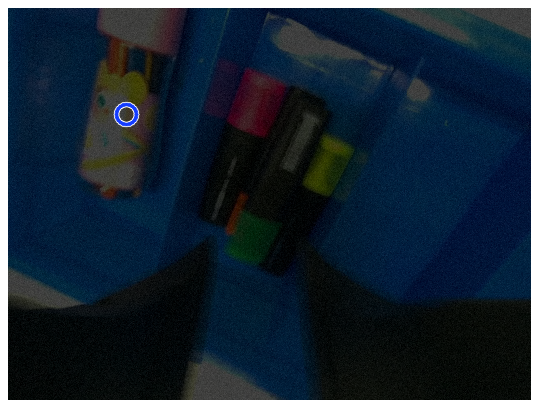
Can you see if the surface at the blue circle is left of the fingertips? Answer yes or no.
yes
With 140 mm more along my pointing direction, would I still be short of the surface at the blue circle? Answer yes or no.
no
